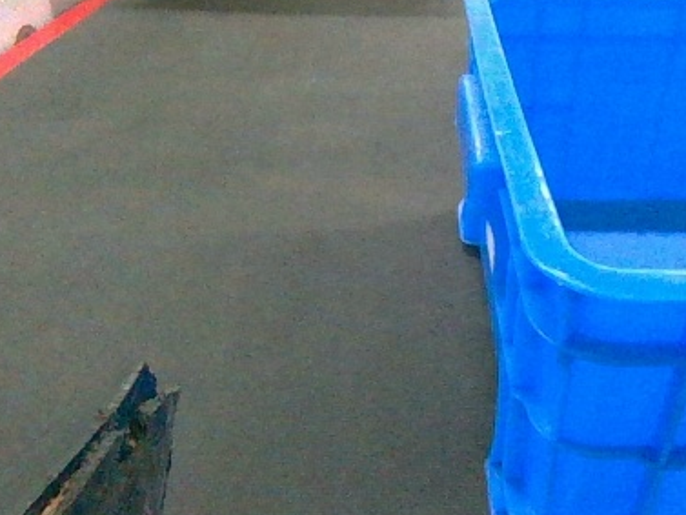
**What's the depth to the dark floor near (232,228)? No need to be exact.**
Roughly 0.56 m.

**please estimate depth for the surface at (135,432)
No need to be exact.**
Roughly 0.10 m.

**From the dark floor near (232,228), how far is the surface at (40,157)? No need to be exact.**
Roughly 0.23 m.

**How far away from the viewer does the surface at (40,157) sit? No need to be exact.**
Roughly 0.68 m.

**distance from the surface at (388,148) to the surface at (457,406)? No need to be exact.**
Roughly 0.34 m.

**Going by depth from the camera, is the surface at (457,406) the nearer one relative to the surface at (379,179)? Reply YES or NO.**
YES.

**Which one's nearer, the surface at (124,40) or the surface at (388,148)?**
The surface at (388,148).

